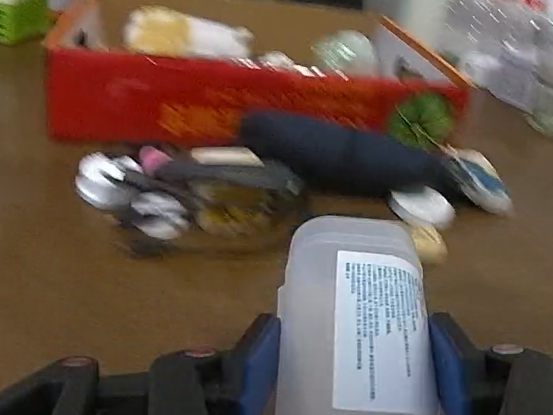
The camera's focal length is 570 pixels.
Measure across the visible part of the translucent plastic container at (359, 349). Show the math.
True size ~ 3.5 cm
Opposite edges: (281, 347), (429, 352)
Size in the image = sqrt((429 - 281)**2 + (352 - 347)**2) = 148 px
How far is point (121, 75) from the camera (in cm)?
36.3
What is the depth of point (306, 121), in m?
0.36
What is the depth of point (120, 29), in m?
0.55
